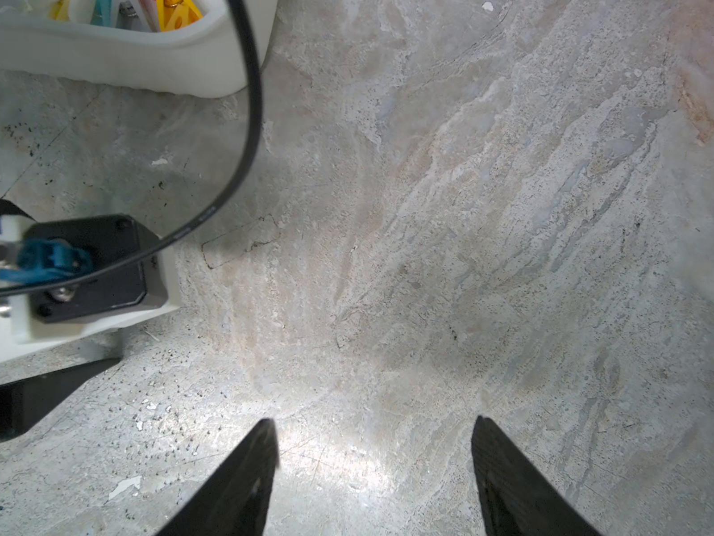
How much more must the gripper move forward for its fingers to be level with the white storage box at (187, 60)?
Around 145 millimeters to go.
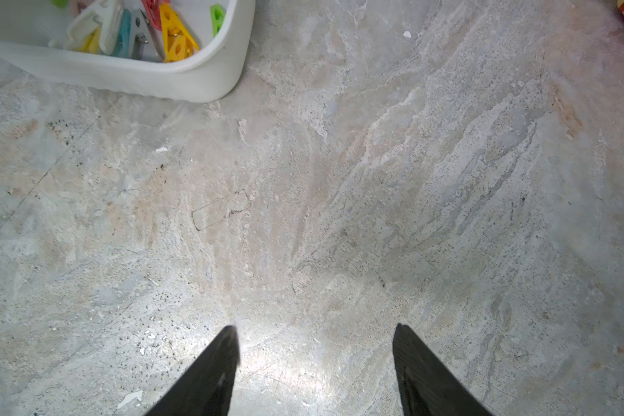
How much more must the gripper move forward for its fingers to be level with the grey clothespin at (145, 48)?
Around 224 millimeters to go.
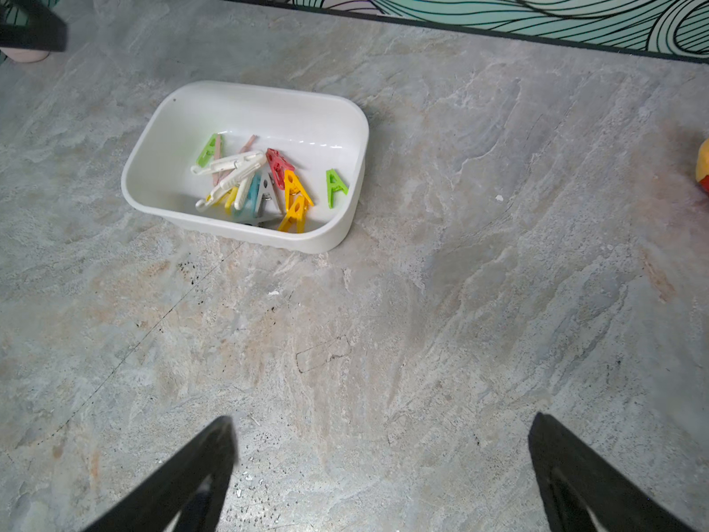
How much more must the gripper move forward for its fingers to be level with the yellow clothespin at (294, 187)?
Around 293 millimeters to go.
